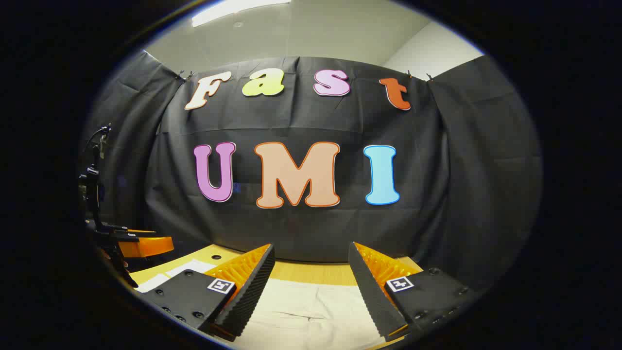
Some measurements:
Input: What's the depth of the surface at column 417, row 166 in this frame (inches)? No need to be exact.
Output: 23 in
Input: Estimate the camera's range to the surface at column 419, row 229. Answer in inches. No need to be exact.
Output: 23 in
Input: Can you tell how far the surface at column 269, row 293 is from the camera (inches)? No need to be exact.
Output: 15 in
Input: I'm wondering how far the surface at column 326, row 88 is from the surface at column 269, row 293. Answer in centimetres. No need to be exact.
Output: 99 cm
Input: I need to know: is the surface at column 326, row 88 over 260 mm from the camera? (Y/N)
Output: Y
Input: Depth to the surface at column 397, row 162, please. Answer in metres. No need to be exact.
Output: 0.59 m
